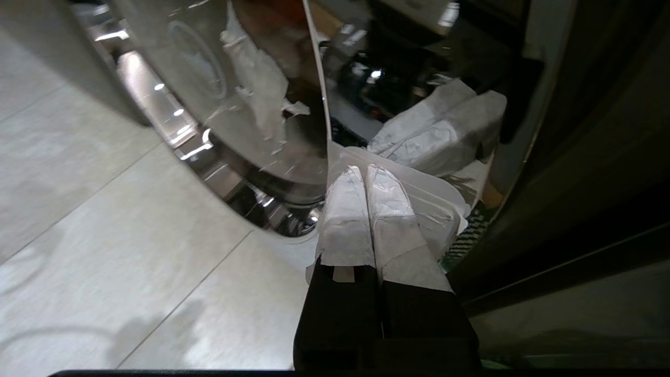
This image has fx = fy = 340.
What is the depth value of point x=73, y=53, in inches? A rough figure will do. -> 29 inches
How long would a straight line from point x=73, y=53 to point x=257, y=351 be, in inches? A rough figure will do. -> 29 inches
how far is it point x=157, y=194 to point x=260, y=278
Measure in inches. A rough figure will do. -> 13 inches
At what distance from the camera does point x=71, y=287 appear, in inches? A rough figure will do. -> 27 inches
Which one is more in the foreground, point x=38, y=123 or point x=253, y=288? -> point x=253, y=288
